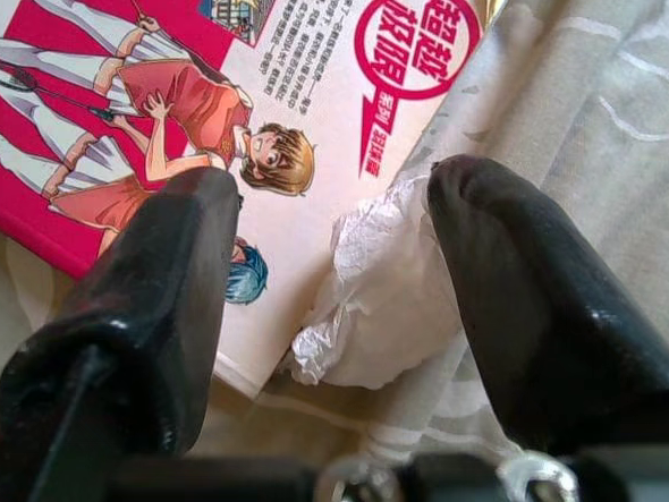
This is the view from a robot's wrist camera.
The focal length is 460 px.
[request] How distant is the crumpled white paper wad at (375, 298) from point (245, 121) (mm)? Digits only.
[reply] 62
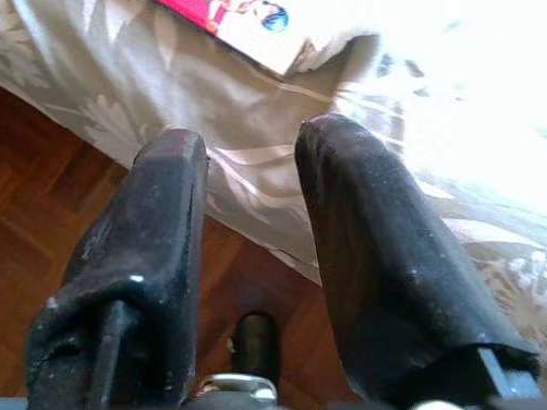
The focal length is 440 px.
[request] How distant is point (432, 4) from point (226, 276) (mm)? Digits only.
[reply] 520
